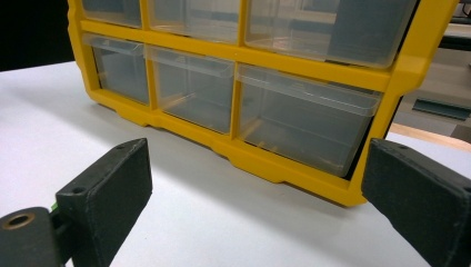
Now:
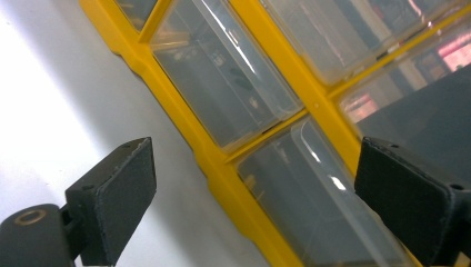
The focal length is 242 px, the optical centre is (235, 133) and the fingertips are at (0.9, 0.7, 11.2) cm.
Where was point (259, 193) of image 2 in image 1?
[271, 147]
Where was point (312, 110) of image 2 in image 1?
[236, 58]
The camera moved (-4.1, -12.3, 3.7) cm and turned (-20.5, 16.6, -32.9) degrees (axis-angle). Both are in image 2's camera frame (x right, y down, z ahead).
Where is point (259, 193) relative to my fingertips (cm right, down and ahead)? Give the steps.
In image 1: (271, 147)
Lens distortion: small
Without the rotation = (271, 147) rotated by (20.5, -16.6, 32.9) degrees = (215, 60)
Shift in y = 60 - 193 = -133 px
Pixels from centre = 60 - 133 = -73 px
Depth = (focal length × move down - pixels from centre × move ahead) / shift = (242 × (-12.3) - (-73) × 3.7) / (-133) = (-2976.6 - (-270.1)) / (-133) = -2706.5 / (-133) = 20.3 cm
Right of the camera = (x - centre x) × depth / focal length = (259 - 235) × 20.3 / 242 = 2.0 cm
Down from the camera = (y - centre y) × depth / focal length = (193 - 133) × 20.3 / 242 = 5.0 cm
From the fingertips = (right, down, depth) - fingertips = (2.0, 5.0, 20.3) - (0.9, 0.7, 11.2) = (1.1, 4.3, 9.1) cm
Between the fingers? no
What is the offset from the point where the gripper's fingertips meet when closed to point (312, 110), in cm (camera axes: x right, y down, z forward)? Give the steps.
In image 1: (236, 58)
Lens distortion: small
Without the rotation = (236, 58) rotated by (20.5, -16.6, 32.9) degrees = (239, -57)
Shift in y = -57 - 110 = -167 px
Pixels from centre = -57 - 133 = -190 px
Depth = (focal length × move down - pixels from centre × move ahead) / shift = (242 × (-12.3) - (-190) × 3.7) / (-167) = (-2976.6 - (-703)) / (-167) = -2273.6 / (-167) = 13.6 cm
Right of the camera = (x - centre x) × depth / focal length = (312 - 235) × 13.6 / 242 = 4.3 cm
Down from the camera = (y - centre y) × depth / focal length = (110 - 133) × 13.6 / 242 = -1.3 cm
From the fingertips = (right, down, depth) - fingertips = (4.3, -1.3, 13.6) - (0.9, 0.7, 11.2) = (3.4, -2.0, 2.4) cm
Between the fingers? no
